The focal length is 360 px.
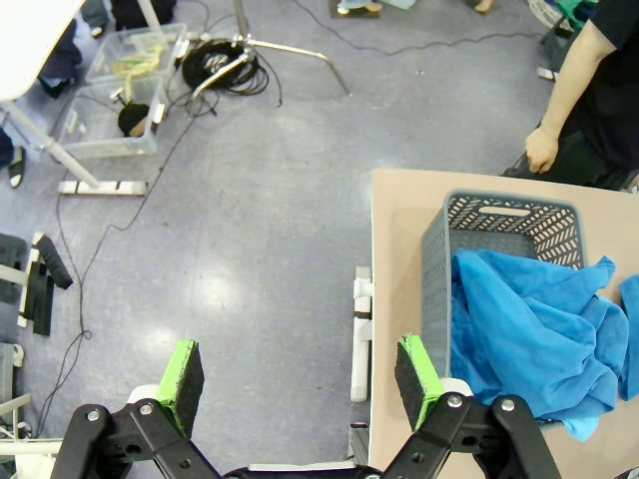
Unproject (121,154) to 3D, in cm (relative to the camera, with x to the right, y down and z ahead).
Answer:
(-93.8, -40.8, 149.5)

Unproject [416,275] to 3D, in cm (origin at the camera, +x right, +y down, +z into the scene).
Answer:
(14.1, 5.1, 51.7)

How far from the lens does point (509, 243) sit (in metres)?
0.529

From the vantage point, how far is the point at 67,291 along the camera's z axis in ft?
4.406

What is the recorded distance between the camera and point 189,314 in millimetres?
1334

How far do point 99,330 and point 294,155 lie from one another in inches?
44.61

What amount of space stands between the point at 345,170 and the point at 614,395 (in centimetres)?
131.7

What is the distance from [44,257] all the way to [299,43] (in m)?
1.650

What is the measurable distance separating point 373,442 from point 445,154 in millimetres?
1378

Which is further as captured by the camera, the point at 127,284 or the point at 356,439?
the point at 127,284

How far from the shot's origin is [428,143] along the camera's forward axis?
1.560 meters

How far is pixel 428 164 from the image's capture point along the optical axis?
1.533 m

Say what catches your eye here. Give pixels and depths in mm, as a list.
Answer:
- basket (499, 214): 467 mm

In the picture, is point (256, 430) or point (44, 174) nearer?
point (256, 430)

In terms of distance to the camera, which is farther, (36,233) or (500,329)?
(36,233)

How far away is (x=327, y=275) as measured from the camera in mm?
1389

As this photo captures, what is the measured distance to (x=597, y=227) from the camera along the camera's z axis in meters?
0.553

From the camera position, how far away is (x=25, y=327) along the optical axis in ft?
4.225
